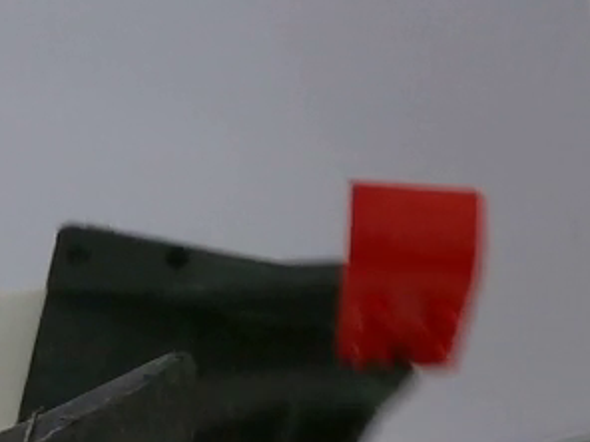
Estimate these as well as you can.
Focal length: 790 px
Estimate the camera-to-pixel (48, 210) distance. 77.7 centimeters
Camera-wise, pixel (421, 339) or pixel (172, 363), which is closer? pixel (172, 363)
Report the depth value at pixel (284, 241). 76.0 centimeters
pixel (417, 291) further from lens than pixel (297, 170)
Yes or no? no
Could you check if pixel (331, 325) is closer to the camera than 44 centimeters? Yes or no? yes
